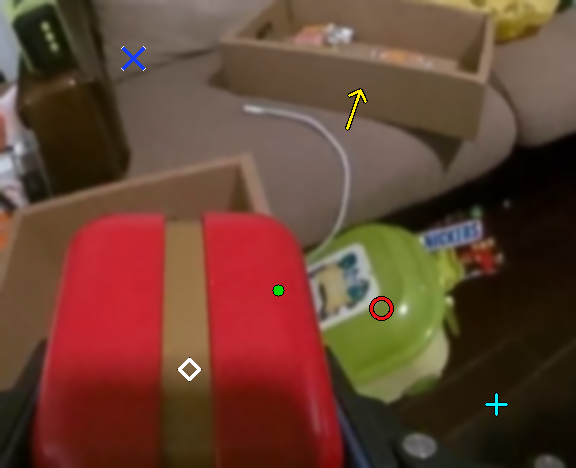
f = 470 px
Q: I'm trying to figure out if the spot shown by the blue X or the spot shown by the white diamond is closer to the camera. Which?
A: the spot shown by the white diamond
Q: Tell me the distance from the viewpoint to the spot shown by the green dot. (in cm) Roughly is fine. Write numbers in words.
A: ten centimetres
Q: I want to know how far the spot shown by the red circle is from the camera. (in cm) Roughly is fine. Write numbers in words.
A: fifty-three centimetres
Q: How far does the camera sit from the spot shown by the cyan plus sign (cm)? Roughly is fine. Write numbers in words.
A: seventy-three centimetres
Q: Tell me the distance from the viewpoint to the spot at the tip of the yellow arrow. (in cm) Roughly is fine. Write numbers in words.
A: fifty-eight centimetres
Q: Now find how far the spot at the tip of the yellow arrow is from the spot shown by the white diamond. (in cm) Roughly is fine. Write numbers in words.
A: fifty-five centimetres
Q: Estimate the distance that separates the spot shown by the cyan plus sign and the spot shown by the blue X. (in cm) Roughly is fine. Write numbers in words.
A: eighty-eight centimetres
